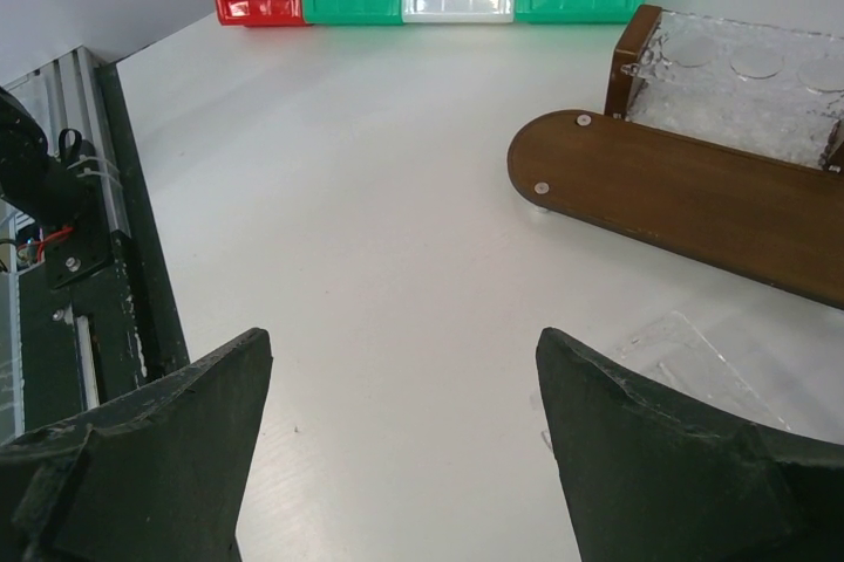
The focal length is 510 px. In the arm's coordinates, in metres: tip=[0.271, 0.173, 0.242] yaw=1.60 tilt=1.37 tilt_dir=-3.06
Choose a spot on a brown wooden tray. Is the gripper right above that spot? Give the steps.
Brown wooden tray: at (790, 225)
Where the gripper would land: (488, 454)
Gap right in the image: about 0.223 m
Gap up in the image: about 0.141 m
Image right, in the arm's axes = (cos(yaw), sin(yaw)) = (cos(1.60), sin(1.60)) = (-0.029, 1.000)
Image up, in the arm's axes = (-sin(yaw), cos(yaw)) = (-1.000, -0.029)
Move = gap right * image right + gap up * image up = 0.223 * (-0.029, 1.000) + 0.141 * (-1.000, -0.029) = (-0.147, 0.219) m
New position = tip + move = (0.271, 0.173) + (-0.147, 0.219) = (0.124, 0.392) m
Length of the move = sqrt((-0.147)^2 + 0.219^2) = 0.264 m
Lined up (within 0.02 m)? 0.264 >= 0.02, so no
